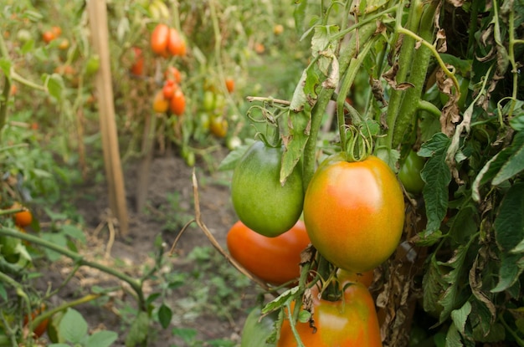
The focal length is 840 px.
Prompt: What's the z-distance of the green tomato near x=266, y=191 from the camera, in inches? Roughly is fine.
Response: The green tomato near x=266, y=191 sits about 23 inches away.

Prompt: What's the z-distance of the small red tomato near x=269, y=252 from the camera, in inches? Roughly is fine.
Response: The small red tomato near x=269, y=252 sits about 26 inches away.

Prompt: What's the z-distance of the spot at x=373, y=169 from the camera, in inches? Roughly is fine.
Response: The spot at x=373, y=169 sits about 21 inches away.

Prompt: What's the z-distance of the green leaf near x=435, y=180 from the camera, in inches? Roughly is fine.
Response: The green leaf near x=435, y=180 sits about 21 inches away.

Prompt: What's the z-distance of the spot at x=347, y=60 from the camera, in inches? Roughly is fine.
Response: The spot at x=347, y=60 sits about 22 inches away.

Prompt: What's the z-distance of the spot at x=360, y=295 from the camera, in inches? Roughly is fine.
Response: The spot at x=360, y=295 sits about 24 inches away.

